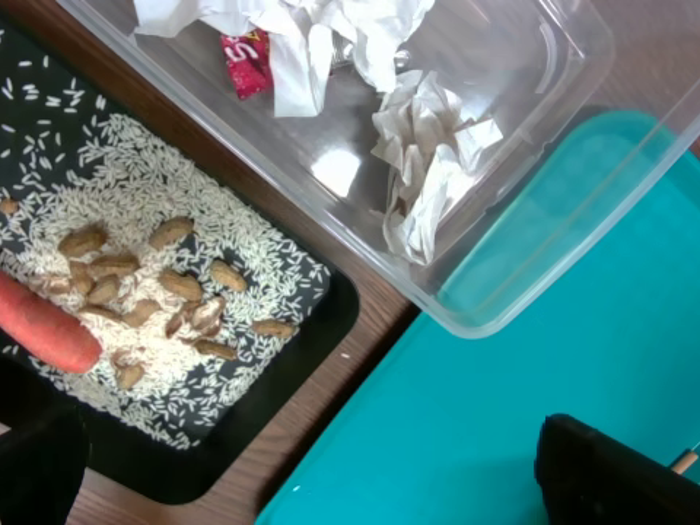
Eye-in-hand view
Check whether the distance from the camera to point (506, 209) is below 60 centimetres. True or false? -> True
Check whether the distance from the camera to point (96, 26) is below 7 centimetres. True or false? -> False
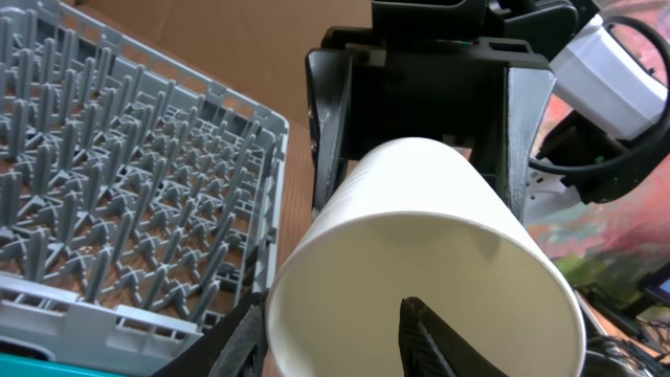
Check whether the distance from the camera to point (67, 169) is below 20 centimetres. True or false? -> False
Check whether the distance from the camera to point (361, 353) is below 21 centimetres. True or false? -> True
